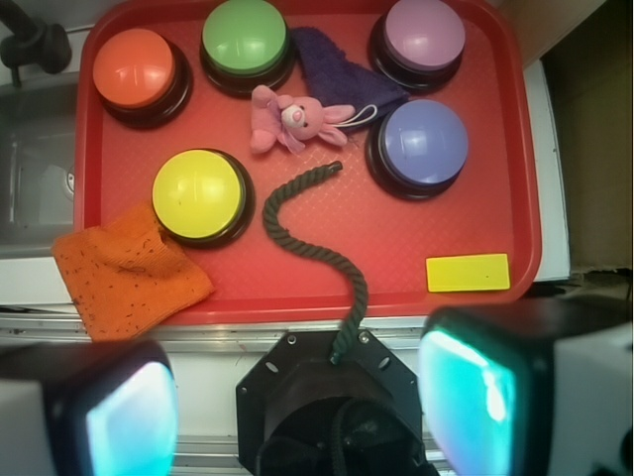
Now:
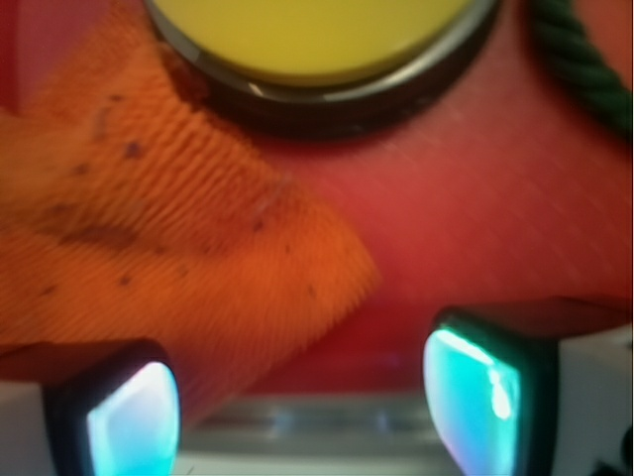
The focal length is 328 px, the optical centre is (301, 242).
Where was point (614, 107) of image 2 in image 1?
[283, 238]
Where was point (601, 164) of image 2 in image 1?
[284, 254]
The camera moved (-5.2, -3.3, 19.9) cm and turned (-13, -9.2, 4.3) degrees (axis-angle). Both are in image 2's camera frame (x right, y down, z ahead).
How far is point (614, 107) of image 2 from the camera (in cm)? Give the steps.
In image 1: (283, 238)
Lens distortion: too large to triangulate
Estimated depth ≈ 7.2 cm
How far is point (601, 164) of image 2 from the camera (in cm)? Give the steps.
In image 1: (284, 254)
Lens distortion: too large to triangulate
Estimated depth ≈ 8.1 cm
